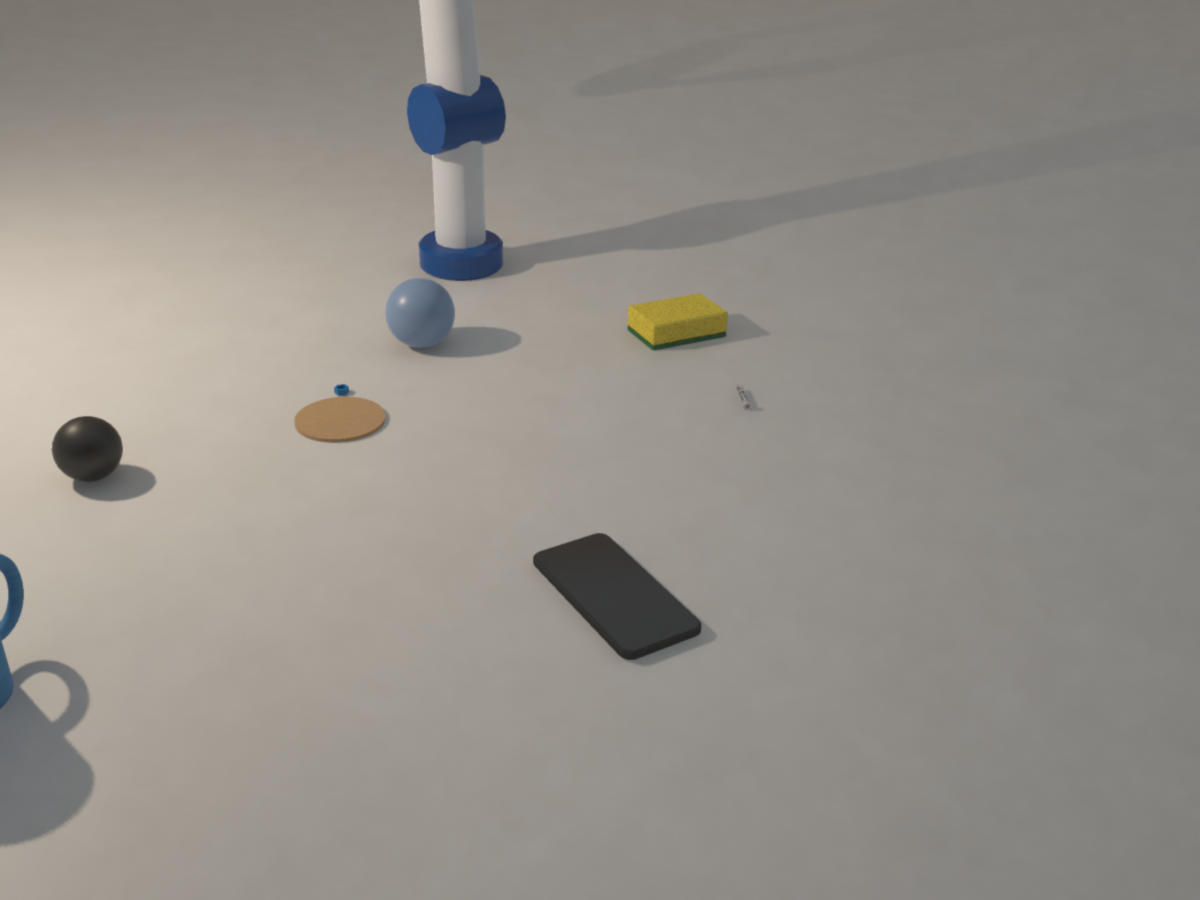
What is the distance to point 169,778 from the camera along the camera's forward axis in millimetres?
740

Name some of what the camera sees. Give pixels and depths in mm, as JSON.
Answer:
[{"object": "coaster", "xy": [339, 419], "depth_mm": 1138}, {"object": "ball", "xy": [87, 448], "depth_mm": 1005}]

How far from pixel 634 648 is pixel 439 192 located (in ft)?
2.522

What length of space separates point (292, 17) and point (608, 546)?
7.777ft

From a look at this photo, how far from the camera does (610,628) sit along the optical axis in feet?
2.843

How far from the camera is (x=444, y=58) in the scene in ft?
4.430

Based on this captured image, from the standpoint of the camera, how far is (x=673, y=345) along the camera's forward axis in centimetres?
130.7

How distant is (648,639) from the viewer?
85.7 centimetres

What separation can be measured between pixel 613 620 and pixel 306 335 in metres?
0.603

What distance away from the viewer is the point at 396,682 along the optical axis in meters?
0.822

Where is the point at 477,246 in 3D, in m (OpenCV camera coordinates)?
(-0.150, -0.250, 1.465)

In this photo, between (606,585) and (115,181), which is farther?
(115,181)

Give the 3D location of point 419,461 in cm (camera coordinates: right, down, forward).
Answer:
(-16.3, 1.0, 108.2)

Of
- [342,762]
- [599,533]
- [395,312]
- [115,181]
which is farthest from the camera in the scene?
[115,181]

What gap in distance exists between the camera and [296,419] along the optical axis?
3.727 feet

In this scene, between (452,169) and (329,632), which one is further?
(452,169)

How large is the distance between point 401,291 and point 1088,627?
739 mm

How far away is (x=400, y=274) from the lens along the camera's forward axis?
1473 millimetres
